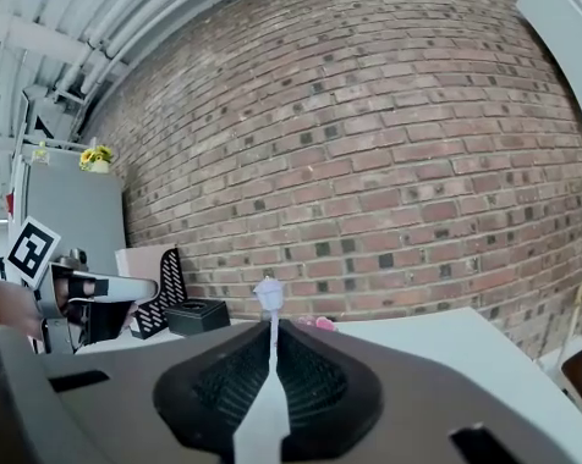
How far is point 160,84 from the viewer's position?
0.76 meters

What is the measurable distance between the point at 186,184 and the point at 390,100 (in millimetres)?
819

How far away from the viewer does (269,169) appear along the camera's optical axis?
591 mm

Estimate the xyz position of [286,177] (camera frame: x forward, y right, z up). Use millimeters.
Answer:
(576, -13, 174)

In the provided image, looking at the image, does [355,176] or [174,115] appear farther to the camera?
[174,115]

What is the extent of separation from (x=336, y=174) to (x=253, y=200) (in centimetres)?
28.4

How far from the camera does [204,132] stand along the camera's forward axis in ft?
2.18

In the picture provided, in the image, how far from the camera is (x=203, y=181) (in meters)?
0.68

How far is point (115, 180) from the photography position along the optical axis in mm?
744

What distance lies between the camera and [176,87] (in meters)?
0.72

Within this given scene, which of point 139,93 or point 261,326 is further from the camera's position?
point 139,93

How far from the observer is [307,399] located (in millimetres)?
70

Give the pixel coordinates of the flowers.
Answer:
[318, 322]

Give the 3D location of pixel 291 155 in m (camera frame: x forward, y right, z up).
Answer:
(0.567, 0.004, 0.245)

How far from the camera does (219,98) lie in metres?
0.64

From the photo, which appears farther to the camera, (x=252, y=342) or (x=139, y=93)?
(x=139, y=93)

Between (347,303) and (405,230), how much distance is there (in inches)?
10.80

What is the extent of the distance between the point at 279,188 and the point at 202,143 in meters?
0.41
